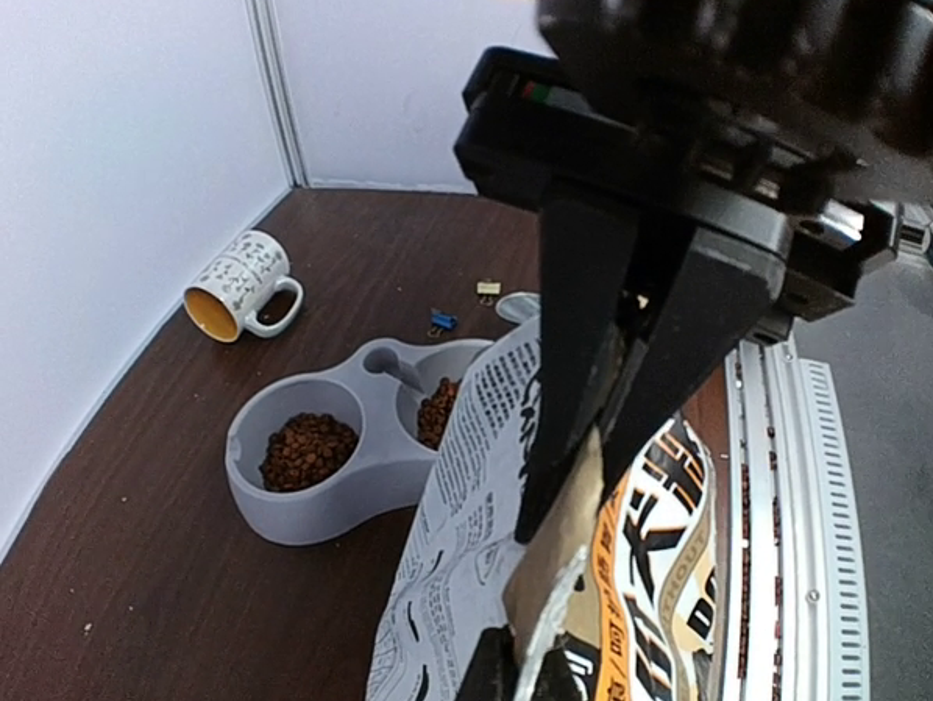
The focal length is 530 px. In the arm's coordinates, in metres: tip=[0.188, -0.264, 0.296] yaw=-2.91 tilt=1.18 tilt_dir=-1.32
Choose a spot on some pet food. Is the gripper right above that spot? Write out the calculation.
Pet food: at (308, 450)
Going straight down, the gripper lands: below the picture
Gap right in the picture ≈ -0.195 m
Gap up in the picture ≈ 0.229 m
Picture right, in the arm's axes = (cos(yaw), sin(yaw)) = (cos(-2.91), sin(-2.91)) = (-0.973, -0.230)
Picture up, in the arm's axes = (-sin(yaw), cos(yaw)) = (0.230, -0.973)
Move = gap right × picture right + gap up × picture up = -0.195 × (-0.973, -0.230) + 0.229 × (0.230, -0.973) = (0.242, -0.178) m
Target = tip + move = (0.188, -0.264) + (0.242, -0.178) = (0.430, -0.442) m
Length of the move = √(0.242² + (-0.178)²) = 0.300 m
Lined up (within 0.02 m)? 0.300 ≥ 0.02, so no
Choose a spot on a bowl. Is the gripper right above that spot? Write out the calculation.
Bowl: at (312, 512)
Going straight down, the gripper lands: below the picture
Gap right in the picture ≈ -0.169 m
Gap up in the picture ≈ 0.160 m
Picture right, in the arm's axes = (cos(yaw), sin(yaw)) = (cos(-2.91), sin(-2.91)) = (-0.973, -0.230)
Picture up, in the arm's axes = (-sin(yaw), cos(yaw)) = (0.230, -0.973)
Move = gap right × picture right + gap up × picture up = -0.169 × (-0.973, -0.230) + 0.160 × (0.230, -0.973) = (0.201, -0.117) m
Target = tip + move = (0.188, -0.264) + (0.201, -0.117) = (0.389, -0.381) m
Length of the move = √(0.201² + (-0.117)²) = 0.233 m
Lined up (within 0.02 m)? 0.233 ≥ 0.02, so no
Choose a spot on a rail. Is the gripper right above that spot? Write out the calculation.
Rail: at (773, 505)
Going straight down, the gripper lands: below the picture
Gap right in the picture ≈ 0.218 m
Gap up in the picture ≈ 0.186 m
Picture right, in the arm's axes = (cos(yaw), sin(yaw)) = (cos(-2.91), sin(-2.91)) = (-0.973, -0.230)
Picture up, in the arm's axes = (-sin(yaw), cos(yaw)) = (0.230, -0.973)
Move = gap right × picture right + gap up × picture up = 0.218 × (-0.973, -0.230) + 0.186 × (0.230, -0.973) = (-0.169, -0.231) m
Target = tip + move = (0.188, -0.264) + (-0.169, -0.231) = (0.019, -0.495) m
Length of the move = √((-0.169)² + (-0.231)²) = 0.286 m
Lined up (within 0.02 m)? 0.286 ≥ 0.02, so no
